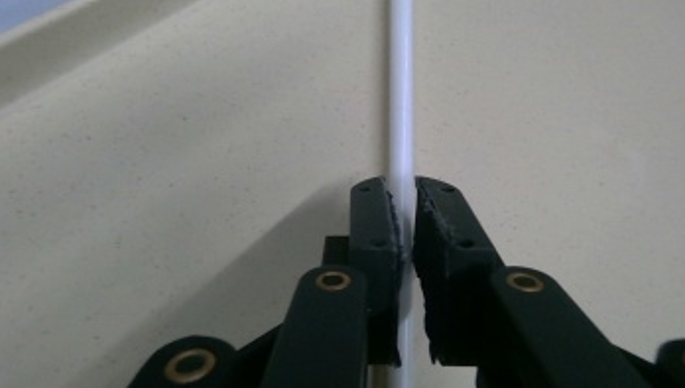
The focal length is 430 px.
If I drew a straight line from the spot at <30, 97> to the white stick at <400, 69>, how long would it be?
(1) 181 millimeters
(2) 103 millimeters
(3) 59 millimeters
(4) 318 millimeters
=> 2
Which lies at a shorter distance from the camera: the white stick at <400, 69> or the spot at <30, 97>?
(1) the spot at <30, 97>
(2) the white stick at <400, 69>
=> 1
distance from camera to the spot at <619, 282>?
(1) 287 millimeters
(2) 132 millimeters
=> 2
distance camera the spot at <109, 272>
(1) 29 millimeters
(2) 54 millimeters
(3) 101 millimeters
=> 3
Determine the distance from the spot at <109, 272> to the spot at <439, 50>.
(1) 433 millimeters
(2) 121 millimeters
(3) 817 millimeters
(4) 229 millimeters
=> 2
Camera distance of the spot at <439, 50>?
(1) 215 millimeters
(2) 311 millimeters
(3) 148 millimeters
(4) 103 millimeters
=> 3
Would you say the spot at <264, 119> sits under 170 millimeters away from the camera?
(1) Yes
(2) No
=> 1
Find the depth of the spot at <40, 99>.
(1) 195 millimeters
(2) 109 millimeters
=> 2
